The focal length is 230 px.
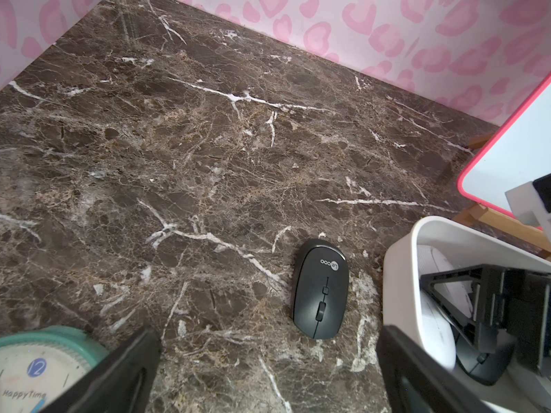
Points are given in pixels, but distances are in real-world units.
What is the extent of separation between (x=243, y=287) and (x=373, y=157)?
29.0cm

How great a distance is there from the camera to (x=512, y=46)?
463 millimetres

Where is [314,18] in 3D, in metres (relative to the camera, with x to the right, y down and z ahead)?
(0.078, -0.353, 0.465)

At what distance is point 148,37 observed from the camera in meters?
0.37

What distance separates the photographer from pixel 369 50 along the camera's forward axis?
49.6cm

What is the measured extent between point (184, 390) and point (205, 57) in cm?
42.9

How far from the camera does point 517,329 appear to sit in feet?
0.58

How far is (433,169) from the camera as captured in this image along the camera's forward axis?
1.363 ft

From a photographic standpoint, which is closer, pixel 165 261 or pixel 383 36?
pixel 165 261

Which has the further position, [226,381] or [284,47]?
[284,47]

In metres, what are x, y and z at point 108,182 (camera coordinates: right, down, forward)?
(-0.185, -0.025, 0.251)

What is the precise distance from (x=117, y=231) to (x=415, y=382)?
0.26 metres

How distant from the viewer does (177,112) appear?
319mm

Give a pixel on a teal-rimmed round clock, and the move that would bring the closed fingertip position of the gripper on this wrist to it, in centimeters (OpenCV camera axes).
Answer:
(17,365), offset (-16.9, 4.9, 5.2)

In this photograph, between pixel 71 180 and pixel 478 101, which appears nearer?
pixel 71 180

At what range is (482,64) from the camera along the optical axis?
0.49 m

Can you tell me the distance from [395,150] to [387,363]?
0.39 meters

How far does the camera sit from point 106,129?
10.92 inches
